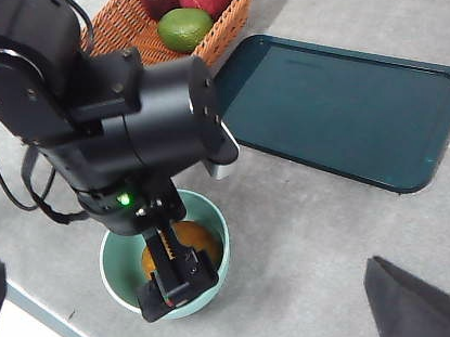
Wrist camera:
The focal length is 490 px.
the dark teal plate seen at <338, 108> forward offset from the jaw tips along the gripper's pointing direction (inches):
15.9
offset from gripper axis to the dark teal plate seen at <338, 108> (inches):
6.5 right; 2.8 down
